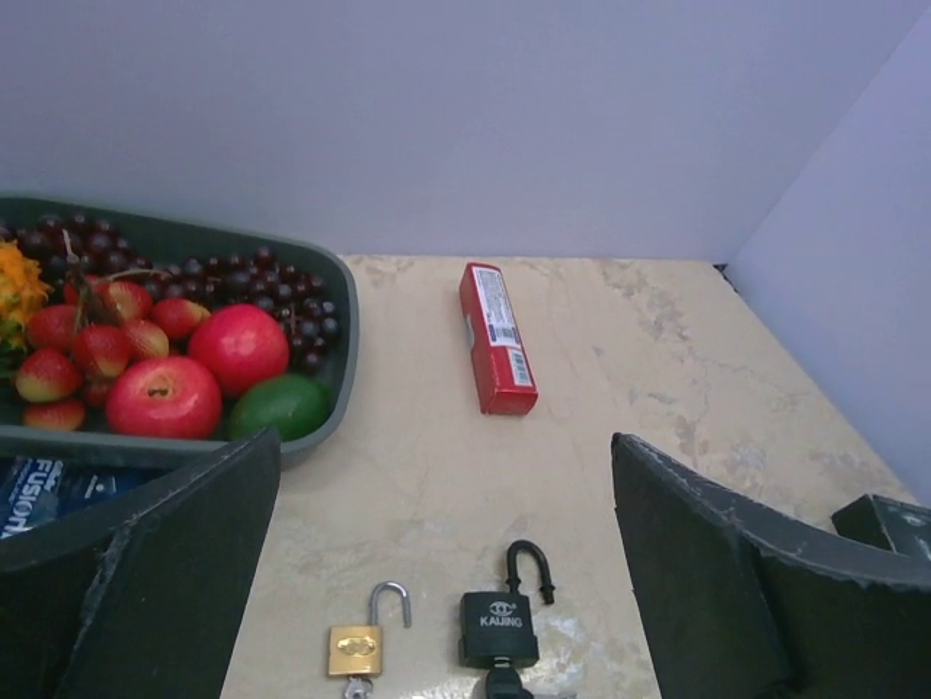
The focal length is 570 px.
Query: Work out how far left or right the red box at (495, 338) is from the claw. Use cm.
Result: Right: 3.2 cm.
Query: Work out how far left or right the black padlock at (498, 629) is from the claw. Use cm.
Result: Right: 2.5 cm.
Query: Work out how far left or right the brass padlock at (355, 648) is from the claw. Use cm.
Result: Left: 7.5 cm.
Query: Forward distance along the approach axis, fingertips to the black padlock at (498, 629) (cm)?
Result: 4.4 cm.
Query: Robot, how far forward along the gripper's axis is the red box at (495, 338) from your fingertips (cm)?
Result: 32.6 cm.
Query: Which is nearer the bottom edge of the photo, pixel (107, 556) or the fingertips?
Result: Pixel (107, 556).
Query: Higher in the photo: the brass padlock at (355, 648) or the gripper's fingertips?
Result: The gripper's fingertips.
